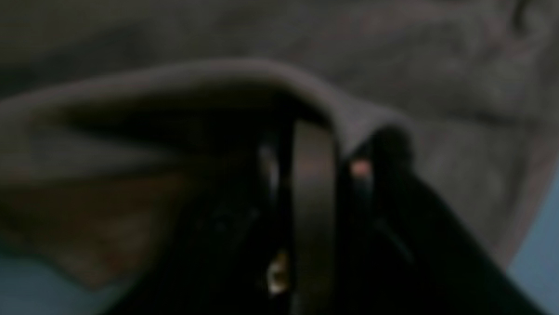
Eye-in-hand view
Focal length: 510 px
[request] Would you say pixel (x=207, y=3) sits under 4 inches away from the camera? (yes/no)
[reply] No
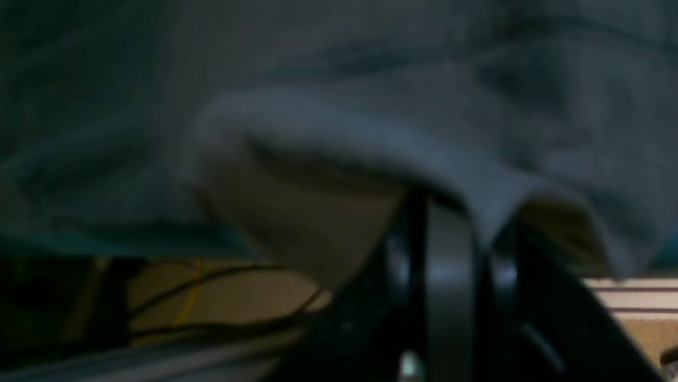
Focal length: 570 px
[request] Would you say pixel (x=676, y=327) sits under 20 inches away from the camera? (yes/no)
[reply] No
